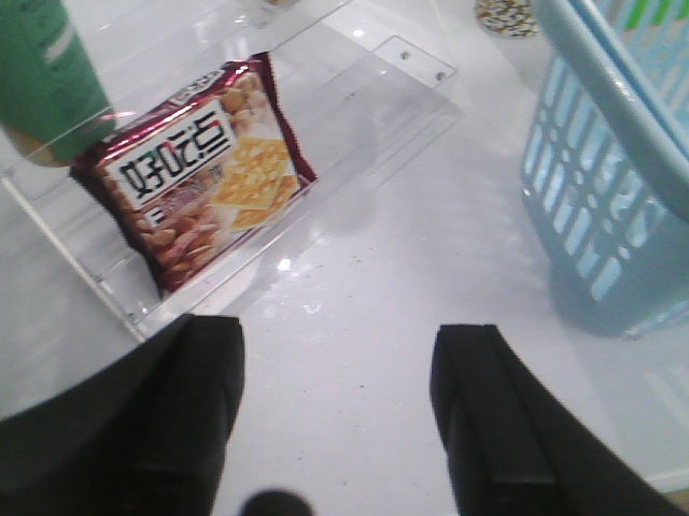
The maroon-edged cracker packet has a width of 13.9 cm.
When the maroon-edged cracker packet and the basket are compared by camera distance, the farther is the maroon-edged cracker packet.
